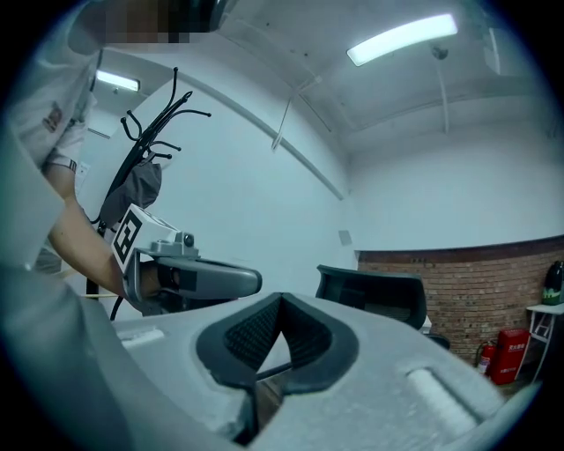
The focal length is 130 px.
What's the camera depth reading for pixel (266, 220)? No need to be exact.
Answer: about 107 centimetres
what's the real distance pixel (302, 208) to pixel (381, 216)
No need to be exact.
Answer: about 120 centimetres
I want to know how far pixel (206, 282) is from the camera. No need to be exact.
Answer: about 11 centimetres
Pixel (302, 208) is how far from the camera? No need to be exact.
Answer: about 137 centimetres
